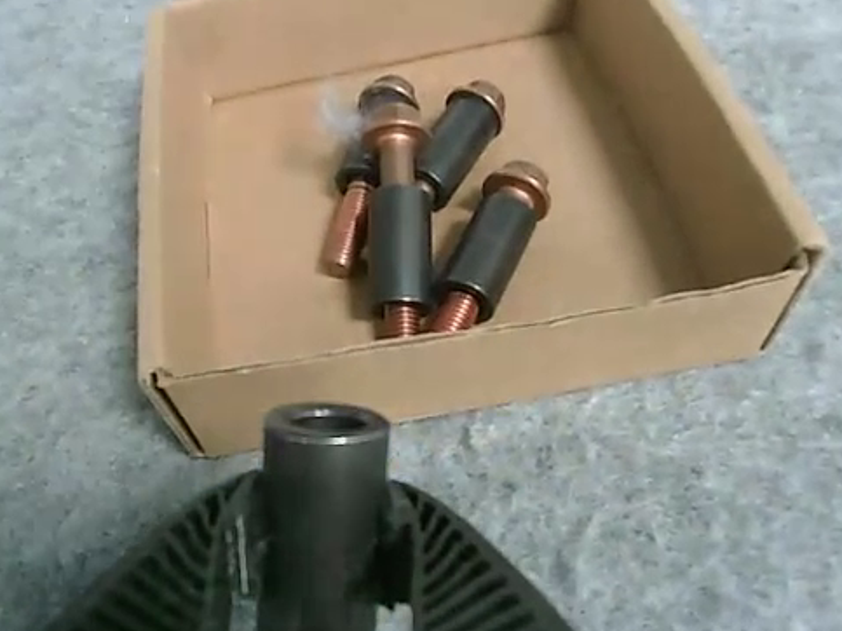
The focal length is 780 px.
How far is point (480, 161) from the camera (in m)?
0.261
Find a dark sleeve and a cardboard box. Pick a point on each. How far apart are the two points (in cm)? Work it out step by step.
Dark sleeve: at (323, 530), depth ≈ 11.7 cm
Cardboard box: at (483, 373), depth ≈ 19.3 cm
Offset across the image ≈ 4.1 cm
Depth offset = 19.3 − 11.7 = 7.6 cm
Straight-line distance = √(offset across the image² + depth offset²) = √(4.1² + 7.6²) = 8.6 cm
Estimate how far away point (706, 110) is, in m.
0.216
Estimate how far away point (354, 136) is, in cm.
24.2
